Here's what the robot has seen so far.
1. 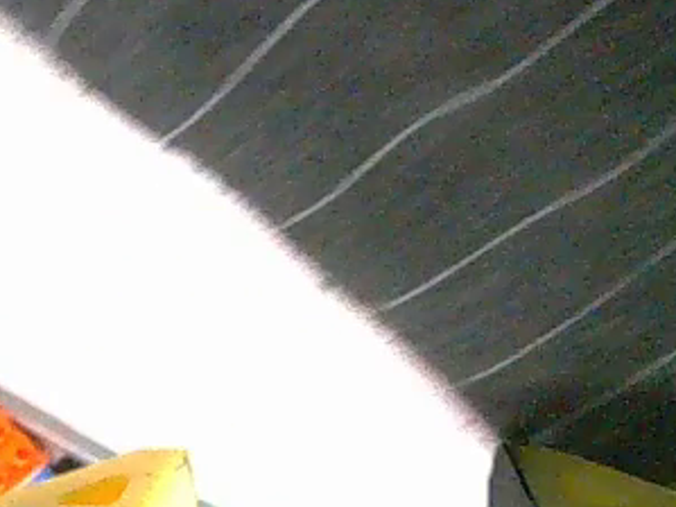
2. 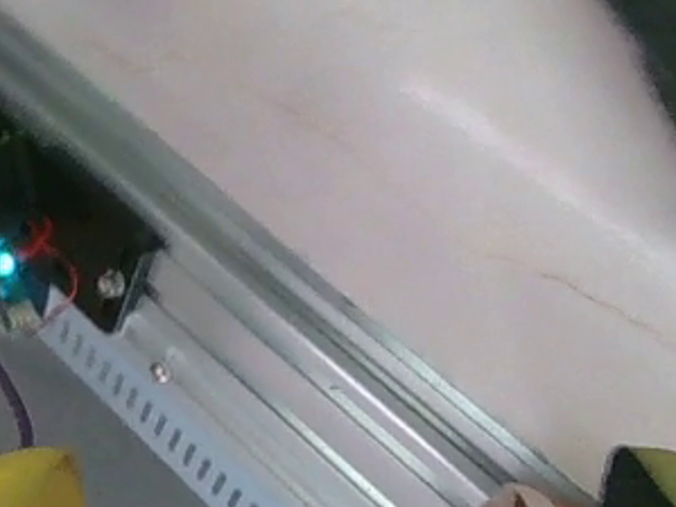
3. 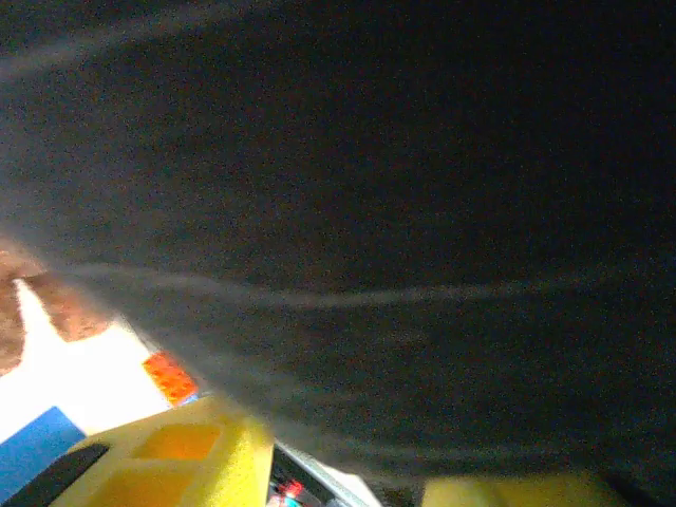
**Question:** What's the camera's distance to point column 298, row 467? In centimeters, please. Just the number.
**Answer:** 32.2

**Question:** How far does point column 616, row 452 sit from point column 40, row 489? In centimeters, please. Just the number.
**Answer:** 7.3

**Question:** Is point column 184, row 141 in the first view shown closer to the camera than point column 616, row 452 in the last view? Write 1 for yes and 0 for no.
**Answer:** 0

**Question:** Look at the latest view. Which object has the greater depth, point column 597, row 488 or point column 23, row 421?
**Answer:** point column 23, row 421

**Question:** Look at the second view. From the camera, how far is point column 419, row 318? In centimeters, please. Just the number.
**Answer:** 35.5

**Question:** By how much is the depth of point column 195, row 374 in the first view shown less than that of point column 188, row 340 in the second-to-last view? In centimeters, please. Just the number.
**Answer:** 23.0

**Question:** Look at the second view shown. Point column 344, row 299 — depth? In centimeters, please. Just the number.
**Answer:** 37.4

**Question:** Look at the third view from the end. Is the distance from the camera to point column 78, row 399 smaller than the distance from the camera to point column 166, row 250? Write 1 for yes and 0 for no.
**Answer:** 0

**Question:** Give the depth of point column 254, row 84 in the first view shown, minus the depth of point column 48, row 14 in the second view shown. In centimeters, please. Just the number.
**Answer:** -31.5

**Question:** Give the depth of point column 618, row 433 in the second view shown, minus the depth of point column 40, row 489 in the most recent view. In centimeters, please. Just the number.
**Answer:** 26.9

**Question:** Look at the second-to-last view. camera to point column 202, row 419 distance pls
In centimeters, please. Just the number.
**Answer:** 45.1

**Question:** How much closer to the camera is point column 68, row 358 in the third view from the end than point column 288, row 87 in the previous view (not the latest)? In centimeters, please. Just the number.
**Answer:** 8.5

